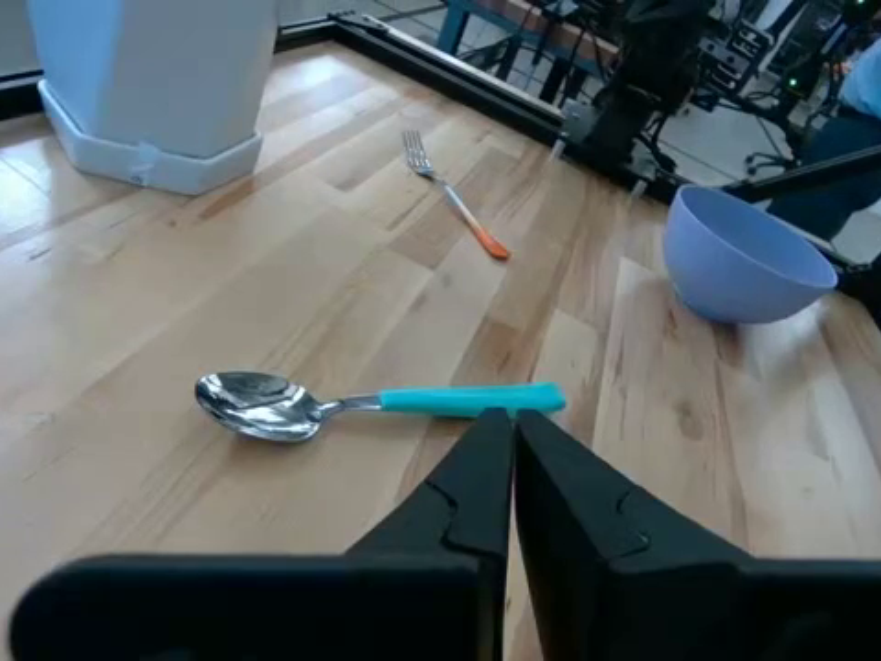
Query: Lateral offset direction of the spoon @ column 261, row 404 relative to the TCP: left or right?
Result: left
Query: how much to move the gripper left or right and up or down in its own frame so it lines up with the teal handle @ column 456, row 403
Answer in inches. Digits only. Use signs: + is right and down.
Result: [-0.7, 3.2]
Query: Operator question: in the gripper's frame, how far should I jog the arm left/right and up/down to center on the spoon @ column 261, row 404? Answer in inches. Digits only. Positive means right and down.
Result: [-3.9, 2.4]
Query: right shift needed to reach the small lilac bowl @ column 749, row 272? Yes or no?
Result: yes
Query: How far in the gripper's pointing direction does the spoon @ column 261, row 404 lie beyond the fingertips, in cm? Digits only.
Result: 13.6
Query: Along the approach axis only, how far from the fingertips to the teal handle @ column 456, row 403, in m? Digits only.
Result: 0.181
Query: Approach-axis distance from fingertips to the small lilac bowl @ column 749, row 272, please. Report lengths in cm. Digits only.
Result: 34.2
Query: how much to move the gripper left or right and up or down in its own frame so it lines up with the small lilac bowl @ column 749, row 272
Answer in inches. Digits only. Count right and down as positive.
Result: [8.0, 2.1]
